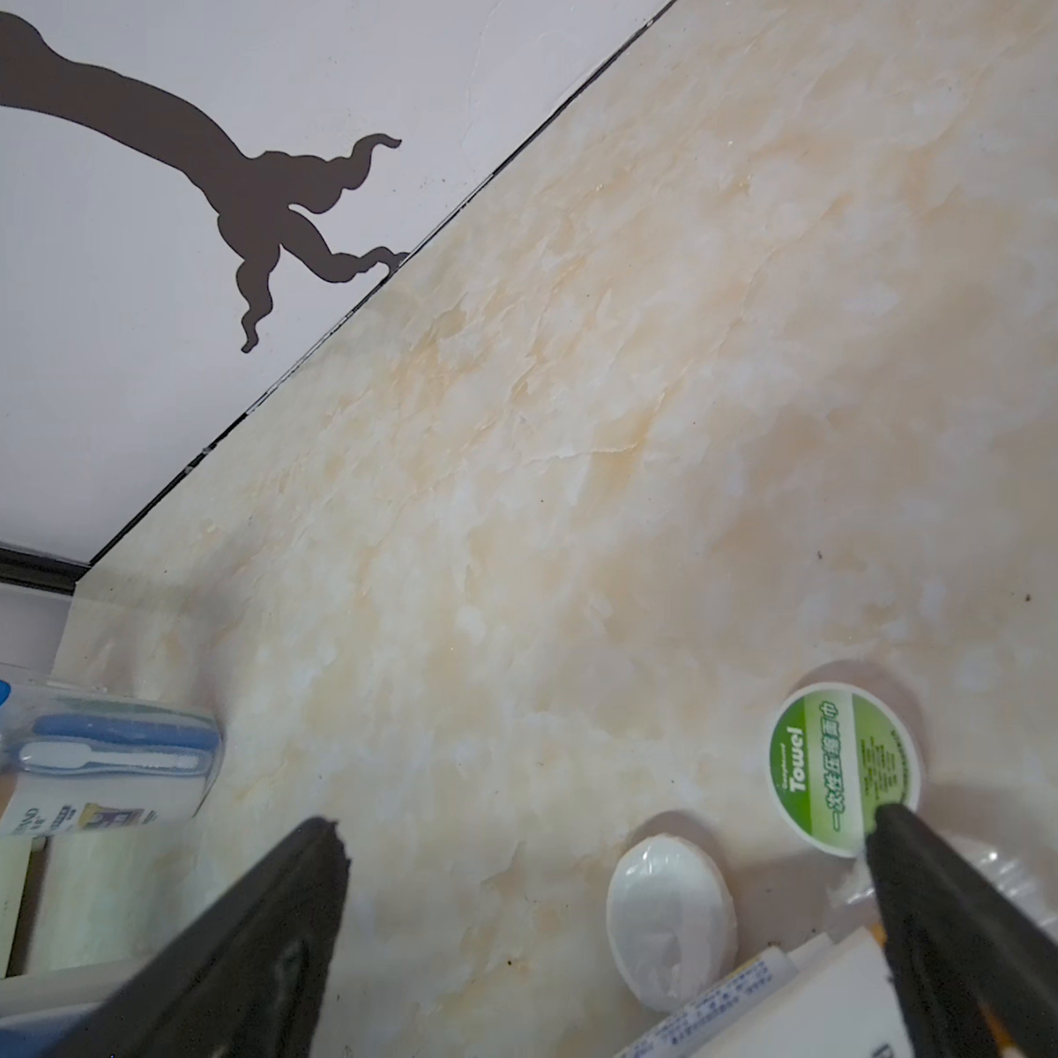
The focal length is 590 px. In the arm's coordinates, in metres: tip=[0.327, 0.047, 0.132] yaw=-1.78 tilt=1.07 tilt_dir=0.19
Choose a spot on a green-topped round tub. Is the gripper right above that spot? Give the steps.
Green-topped round tub: at (843, 769)
Going straight down, the gripper lands at: (842, 845)
Offset right in the picture ≈ 0.004 m
Offset up in the picture ≈ 0.020 m
Picture right, in the arm's axes = (cos(yaw), sin(yaw)) = (cos(-1.78), sin(-1.78)) = (-0.208, -0.978)
Picture up, in the arm's axes = (-sin(yaw), cos(yaw)) = (0.978, -0.208)
Move = offset right * picture right + offset up * picture up = 0.004 * (-0.208, -0.978) + 0.020 * (0.978, -0.208) = (0.019, -0.008) m
Target = tip + move = (0.327, 0.047) + (0.019, -0.008) = (0.346, 0.039) m
Length of the move = sqrt(0.019^2 + (-0.008)^2) = 0.021 m
Lined up (within 0.02 m)? 0.021 >= 0.02, so no
